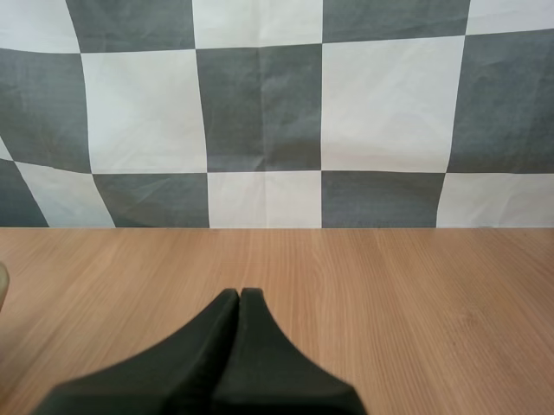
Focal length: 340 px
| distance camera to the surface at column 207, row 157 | 0.456 m. |
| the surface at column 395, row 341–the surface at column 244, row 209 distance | 0.260 m. |
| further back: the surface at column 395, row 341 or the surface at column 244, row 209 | The surface at column 244, row 209. |
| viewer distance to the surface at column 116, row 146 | 0.454 m. |
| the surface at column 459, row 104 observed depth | 0.387 m. |
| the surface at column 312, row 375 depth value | 0.060 m. |
